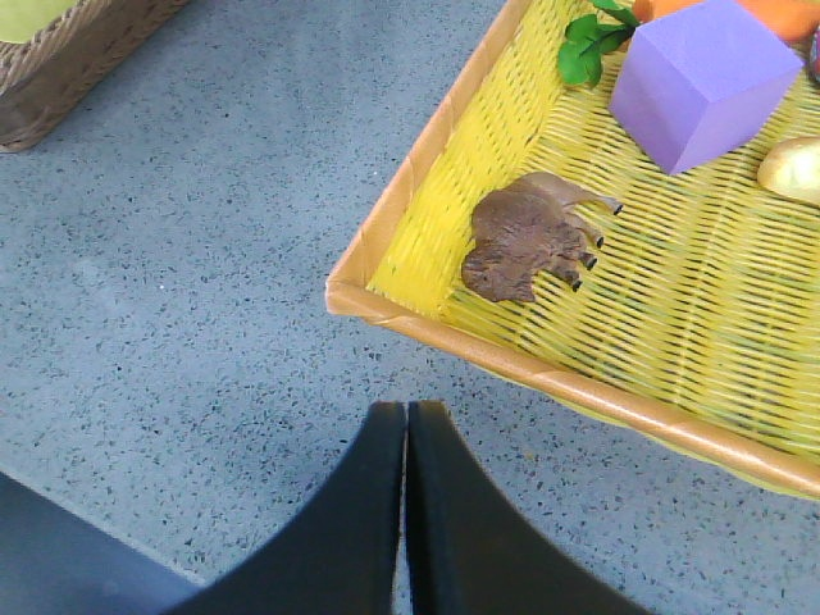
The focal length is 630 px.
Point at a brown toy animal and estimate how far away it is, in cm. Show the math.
Location: (528, 231)
Opposite edges: (472, 218), (593, 266)
Size in the image = sqrt((593 - 472)^2 + (266 - 218)^2) = 130 px
True size ≈ 6.0 cm
Depth = focal length * true size / size in the image = 630 * 6.0 / 130 = 29.1 cm
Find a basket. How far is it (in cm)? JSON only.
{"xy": [684, 342], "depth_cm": 28.8}
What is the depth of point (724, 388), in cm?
27.5
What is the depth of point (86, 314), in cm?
31.4
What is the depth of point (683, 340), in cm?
28.8
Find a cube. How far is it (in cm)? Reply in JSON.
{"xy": [707, 73], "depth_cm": 30.8}
